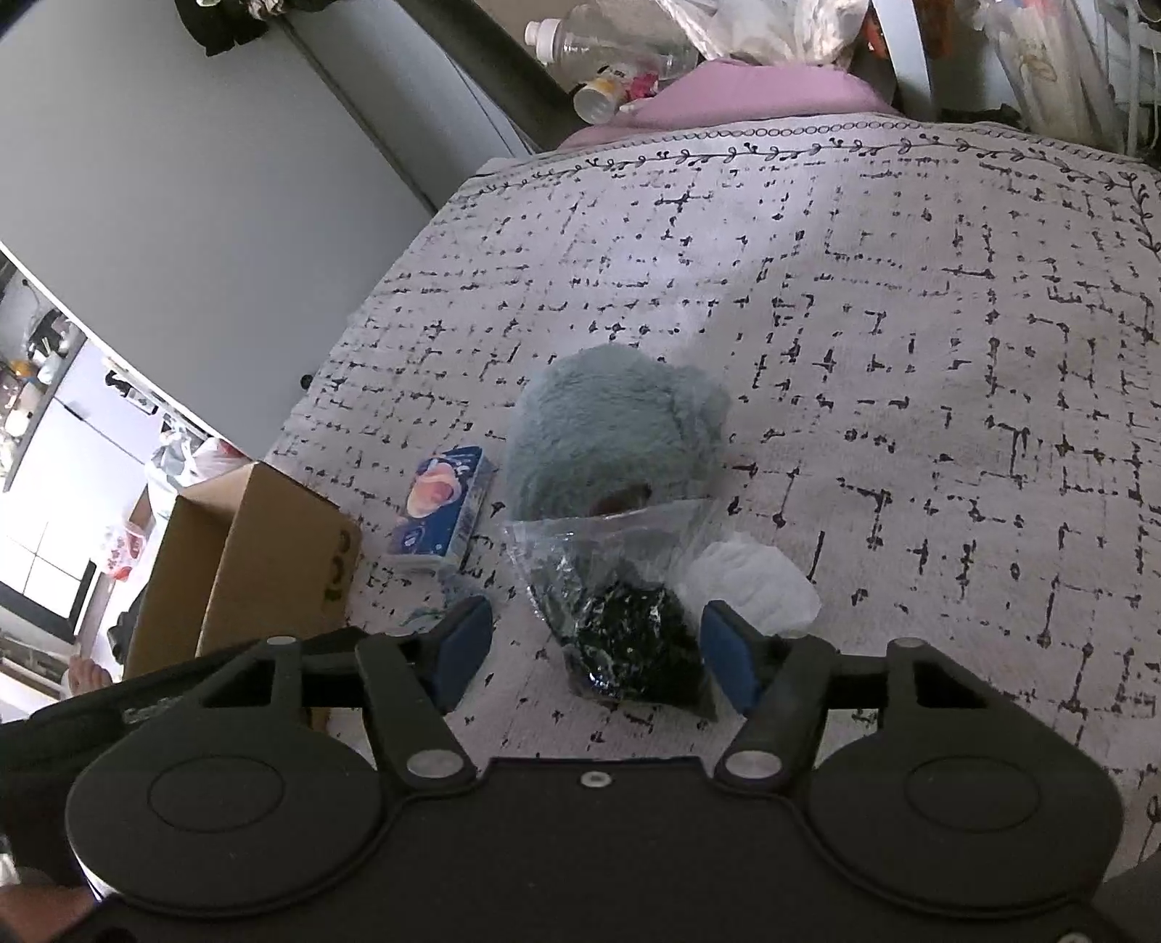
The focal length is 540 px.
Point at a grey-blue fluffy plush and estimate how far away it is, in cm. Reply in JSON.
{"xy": [610, 430], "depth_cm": 19.6}
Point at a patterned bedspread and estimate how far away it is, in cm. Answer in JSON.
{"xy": [925, 313], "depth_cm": 22.3}
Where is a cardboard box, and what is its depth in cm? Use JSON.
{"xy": [255, 558], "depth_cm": 26.4}
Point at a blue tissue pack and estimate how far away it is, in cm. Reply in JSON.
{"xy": [449, 486], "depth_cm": 29.4}
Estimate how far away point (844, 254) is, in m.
0.265
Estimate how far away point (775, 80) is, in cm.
40.2
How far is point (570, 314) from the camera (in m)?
0.356
